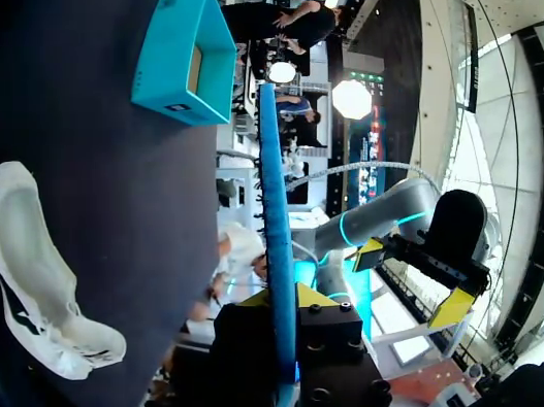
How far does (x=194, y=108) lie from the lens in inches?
18.71

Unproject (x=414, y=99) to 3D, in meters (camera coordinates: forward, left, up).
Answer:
(4.554, -3.848, 2.882)

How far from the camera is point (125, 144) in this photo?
365mm

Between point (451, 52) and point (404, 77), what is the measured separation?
1.805 meters

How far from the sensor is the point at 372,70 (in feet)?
18.323

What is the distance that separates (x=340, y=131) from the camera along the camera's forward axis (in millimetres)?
6561

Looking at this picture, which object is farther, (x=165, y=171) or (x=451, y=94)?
(x=451, y=94)

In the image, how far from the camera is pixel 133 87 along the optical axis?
0.343 meters

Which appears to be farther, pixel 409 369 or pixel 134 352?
pixel 409 369

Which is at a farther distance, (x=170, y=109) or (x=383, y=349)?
(x=383, y=349)

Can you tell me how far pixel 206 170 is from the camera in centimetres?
89.8

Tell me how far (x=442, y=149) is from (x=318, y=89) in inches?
170.21

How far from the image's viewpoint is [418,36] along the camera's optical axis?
144.11 inches

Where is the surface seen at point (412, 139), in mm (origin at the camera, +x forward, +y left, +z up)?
(4914, -3820, 1766)

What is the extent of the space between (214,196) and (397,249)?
3.001 ft

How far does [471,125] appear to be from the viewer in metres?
3.201

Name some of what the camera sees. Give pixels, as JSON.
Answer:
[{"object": "blue brush", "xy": [275, 206]}]

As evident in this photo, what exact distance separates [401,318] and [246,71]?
4262 mm
